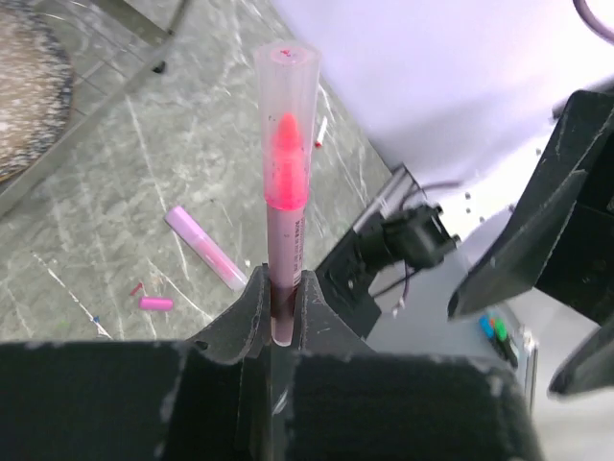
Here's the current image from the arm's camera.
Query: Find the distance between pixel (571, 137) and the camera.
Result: About 16.9 cm.
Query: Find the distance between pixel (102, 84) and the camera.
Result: About 42.9 cm.
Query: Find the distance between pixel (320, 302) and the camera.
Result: About 10.7 cm.
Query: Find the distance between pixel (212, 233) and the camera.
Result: About 45.2 cm.
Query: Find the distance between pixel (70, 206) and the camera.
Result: About 36.0 cm.
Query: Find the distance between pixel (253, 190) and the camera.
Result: About 51.9 cm.
